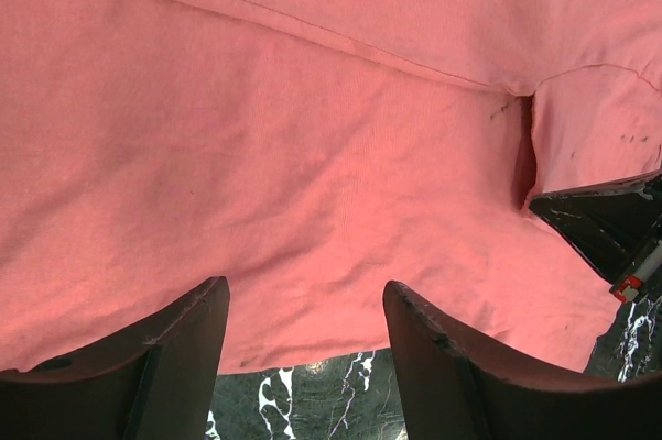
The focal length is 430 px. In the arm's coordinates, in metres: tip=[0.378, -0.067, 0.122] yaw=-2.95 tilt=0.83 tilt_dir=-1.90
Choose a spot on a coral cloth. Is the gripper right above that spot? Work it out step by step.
Coral cloth: pixel (311, 134)
Going straight down, the gripper lands at: (217, 239)
Offset right in the picture ≈ 0.057 m
Offset up in the picture ≈ 0.059 m
Picture right, in the arm's axes = (cos(yaw), sin(yaw)) = (cos(-2.95), sin(-2.95)) = (-0.982, -0.190)
Picture up, in the arm's axes = (-sin(yaw), cos(yaw)) = (0.190, -0.982)
Move = offset right × picture right + offset up × picture up = 0.057 × (-0.982, -0.190) + 0.059 × (0.190, -0.982) = (-0.045, -0.069) m
Target = tip + move = (0.378, -0.067) + (-0.045, -0.069) = (0.333, -0.136) m
Distance to move = √((-0.045)² + (-0.069)²) = 0.082 m
Lined up (within 0.02 m)? 0.082 ≥ 0.02, so no
